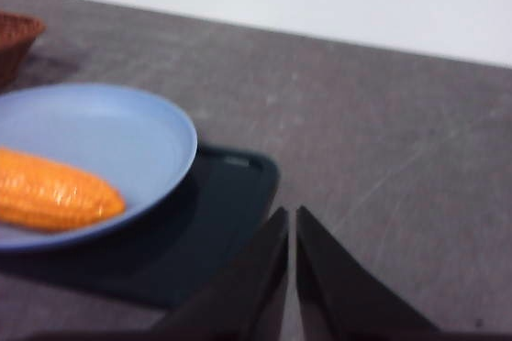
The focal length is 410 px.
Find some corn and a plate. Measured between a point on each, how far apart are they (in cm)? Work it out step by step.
Corn: at (38, 193), depth ≈ 25.2 cm
Plate: at (127, 135), depth ≈ 37.3 cm
Gap across the image ≈ 3.2 cm
Depth gap = 37.3 - 25.2 = 12.1 cm
Total distance = sqrt(gap across the image^2 + depth gap^2) = sqrt(3.2^2 + 12.1^2) = 12.5 cm
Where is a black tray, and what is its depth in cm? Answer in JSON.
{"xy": [159, 258], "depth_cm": 26.6}
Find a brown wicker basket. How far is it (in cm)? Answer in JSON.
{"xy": [14, 33], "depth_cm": 44.4}
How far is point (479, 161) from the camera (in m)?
0.42
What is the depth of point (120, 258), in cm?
26.4
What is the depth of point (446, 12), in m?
0.68
